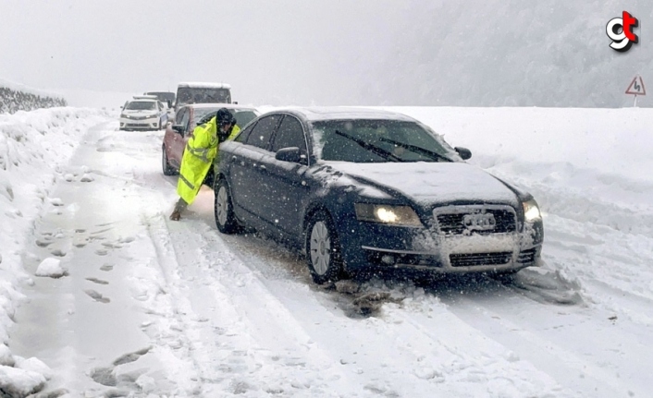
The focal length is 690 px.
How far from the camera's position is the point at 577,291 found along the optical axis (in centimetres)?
582

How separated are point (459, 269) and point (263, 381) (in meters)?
2.11

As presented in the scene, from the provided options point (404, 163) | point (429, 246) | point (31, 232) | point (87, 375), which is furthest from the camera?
point (31, 232)

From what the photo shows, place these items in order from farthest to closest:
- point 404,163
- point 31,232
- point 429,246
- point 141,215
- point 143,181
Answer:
point 143,181 → point 141,215 → point 31,232 → point 404,163 → point 429,246

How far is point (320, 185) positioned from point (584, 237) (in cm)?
354

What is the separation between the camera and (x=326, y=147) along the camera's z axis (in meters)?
6.66

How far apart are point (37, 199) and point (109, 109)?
190 ft

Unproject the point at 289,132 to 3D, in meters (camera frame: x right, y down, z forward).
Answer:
(-0.39, -0.70, 7.29)

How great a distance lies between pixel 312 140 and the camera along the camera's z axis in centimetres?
672

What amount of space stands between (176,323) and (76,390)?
110 centimetres

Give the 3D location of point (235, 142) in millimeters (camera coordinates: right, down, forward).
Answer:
(-1134, -702, 8625)

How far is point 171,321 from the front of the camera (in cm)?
491

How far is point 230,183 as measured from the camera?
27.2ft

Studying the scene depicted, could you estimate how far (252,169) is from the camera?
764 cm

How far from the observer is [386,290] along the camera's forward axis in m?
5.73

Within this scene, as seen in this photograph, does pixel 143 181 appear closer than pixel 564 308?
No

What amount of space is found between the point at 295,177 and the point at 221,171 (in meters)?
2.30

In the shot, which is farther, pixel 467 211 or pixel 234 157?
pixel 234 157

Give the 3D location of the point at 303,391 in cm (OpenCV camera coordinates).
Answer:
(-13, 107, 384)

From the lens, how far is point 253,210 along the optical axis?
7.56m

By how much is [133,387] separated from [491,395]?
1.99 meters

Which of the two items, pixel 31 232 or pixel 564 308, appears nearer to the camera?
pixel 564 308

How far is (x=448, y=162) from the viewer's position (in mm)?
6750
